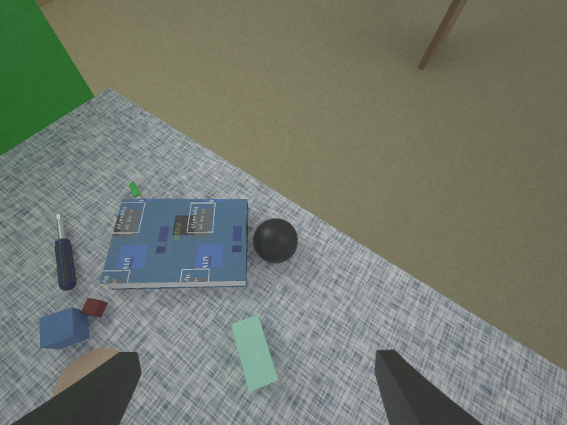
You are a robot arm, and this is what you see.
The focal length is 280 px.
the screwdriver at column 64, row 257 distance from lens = 39.9 cm
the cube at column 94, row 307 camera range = 37.1 cm
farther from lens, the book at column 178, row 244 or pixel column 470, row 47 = pixel column 470, row 47
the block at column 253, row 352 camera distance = 33.5 cm
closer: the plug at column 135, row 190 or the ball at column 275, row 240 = the ball
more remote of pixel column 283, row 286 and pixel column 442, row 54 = pixel column 442, row 54
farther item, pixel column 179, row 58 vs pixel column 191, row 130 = pixel column 179, row 58
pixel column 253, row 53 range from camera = 196.1 cm
